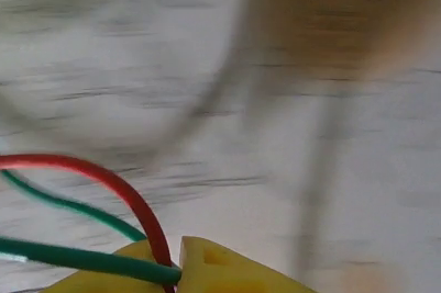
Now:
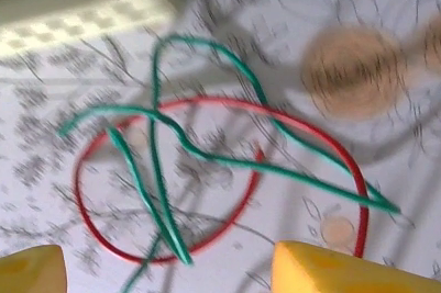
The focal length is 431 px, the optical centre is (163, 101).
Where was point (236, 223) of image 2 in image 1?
hidden
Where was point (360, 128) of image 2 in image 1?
[380, 102]
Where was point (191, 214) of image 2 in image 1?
hidden
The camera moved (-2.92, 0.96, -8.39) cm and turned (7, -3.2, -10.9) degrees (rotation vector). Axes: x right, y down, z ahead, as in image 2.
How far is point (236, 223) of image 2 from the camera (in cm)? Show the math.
In image 1: hidden, so can't triangulate
Estimated depth: about 18.5 cm
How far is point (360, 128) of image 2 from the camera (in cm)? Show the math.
In image 1: (380, 102)
Lens distortion: small
Without the rotation = (380, 102) rotated by (-7, 3.2, 10.9) degrees = (405, 201)
Disparity in y = 201 - 128 = 73 px
Pixels from centre = 201 - 101 = 100 px
Depth = (focal length * move down - pixels from centre * move ahead) / disparity = (431 * 0.96 - 100 * (-8.39)) / 73 = (413.76 - (-839)) / 73 = 1252.76 / 73 = 17.2 cm
